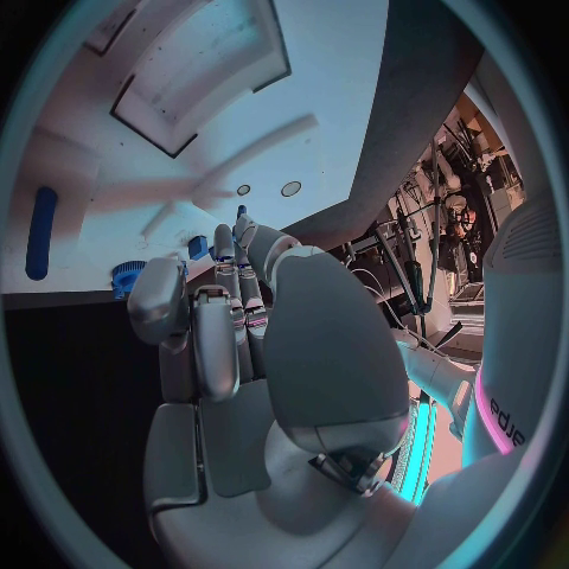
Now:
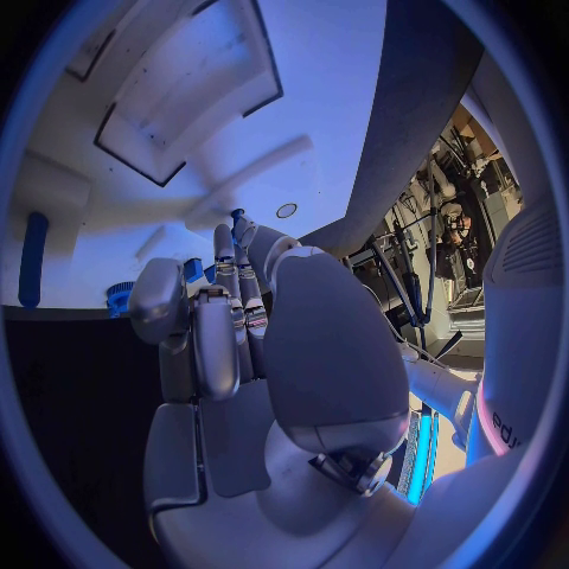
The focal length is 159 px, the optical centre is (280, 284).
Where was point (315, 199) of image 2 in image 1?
[320, 179]
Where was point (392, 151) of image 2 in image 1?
[396, 134]
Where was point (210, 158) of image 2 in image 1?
[219, 133]
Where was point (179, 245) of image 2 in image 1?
[185, 222]
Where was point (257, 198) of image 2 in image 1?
[263, 175]
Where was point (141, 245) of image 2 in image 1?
[148, 222]
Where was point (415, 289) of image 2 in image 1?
[417, 277]
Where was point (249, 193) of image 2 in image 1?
[256, 169]
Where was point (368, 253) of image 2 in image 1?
[370, 240]
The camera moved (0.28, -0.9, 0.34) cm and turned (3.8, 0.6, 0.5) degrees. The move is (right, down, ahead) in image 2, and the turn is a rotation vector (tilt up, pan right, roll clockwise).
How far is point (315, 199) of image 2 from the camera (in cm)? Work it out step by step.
Same point in image 1: (320, 179)
Lens distortion: too large to triangulate
Depth ≈ 16.9 cm
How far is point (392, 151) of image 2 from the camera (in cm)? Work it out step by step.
Same point in image 1: (396, 134)
Lens distortion: too large to triangulate
Depth ≈ 12.8 cm
